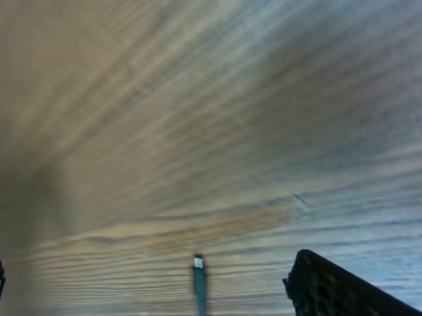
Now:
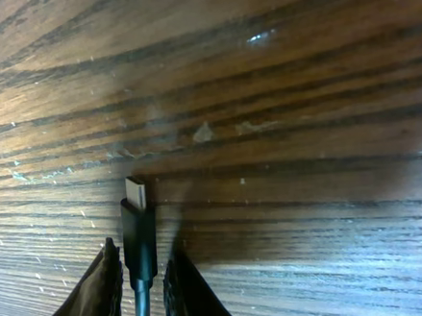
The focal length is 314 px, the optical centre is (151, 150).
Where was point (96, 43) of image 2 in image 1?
[184, 210]
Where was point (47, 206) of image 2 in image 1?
[157, 271]
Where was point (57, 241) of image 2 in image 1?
[159, 289]
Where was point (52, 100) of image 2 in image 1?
[166, 226]
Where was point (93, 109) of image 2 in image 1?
[182, 230]
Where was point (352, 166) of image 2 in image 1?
[268, 250]
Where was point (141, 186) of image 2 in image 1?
[200, 259]
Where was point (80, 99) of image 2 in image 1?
[177, 226]
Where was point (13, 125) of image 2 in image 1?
[147, 235]
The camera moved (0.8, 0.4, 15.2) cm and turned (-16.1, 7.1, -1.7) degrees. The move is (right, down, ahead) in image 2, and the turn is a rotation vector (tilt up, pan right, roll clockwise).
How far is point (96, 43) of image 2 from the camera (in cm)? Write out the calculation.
Same point in image 1: (184, 210)
Lens distortion: small
Corrected for the turn = (184, 210) rotated by (16.1, -7.1, 1.7) degrees = (144, 121)
Shift in y = 121 - 43 = 78 px
Pixels from centre = 121 - 150 = -29 px
Depth = (focal length * move down - pixels from centre * move ahead) / shift = (314 * 0.4 - (-29) * 15.2) / 78 = (125.6 - (-440.8)) / 78 = 566.4 / 78 = 7.3 cm
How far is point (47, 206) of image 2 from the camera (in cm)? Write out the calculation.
Same point in image 1: (157, 271)
Lens distortion: small
Corrected for the turn = (157, 271) rotated by (16.1, -7.1, 1.7) degrees = (116, 177)
Shift in x = 116 - 47 = 69 px
Pixels from centre = 116 - 151 = -35 px
Depth = (focal length * move right - pixels from centre * move ahead) / shift = (314 * 0.8 - (-35) * 15.2) / 69 = (251.2 - (-532)) / 69 = 783.2 / 69 = 11.4 cm
